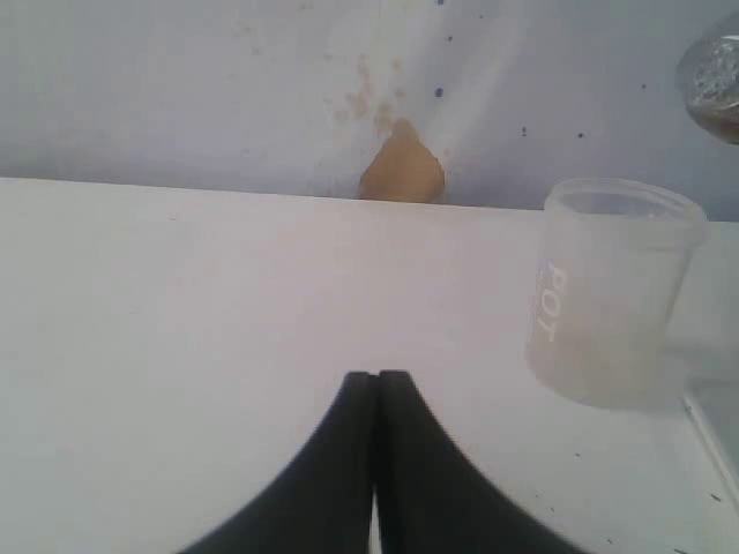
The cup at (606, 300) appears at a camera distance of 0.366 m.
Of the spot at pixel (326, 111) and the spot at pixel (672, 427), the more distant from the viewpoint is the spot at pixel (326, 111).
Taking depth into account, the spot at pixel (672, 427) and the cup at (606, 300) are 0.100 m apart.
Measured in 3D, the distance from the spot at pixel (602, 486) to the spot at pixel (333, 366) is 0.188 m.
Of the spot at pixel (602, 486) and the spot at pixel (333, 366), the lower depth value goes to the spot at pixel (602, 486).
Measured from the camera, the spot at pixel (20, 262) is 0.511 m away.
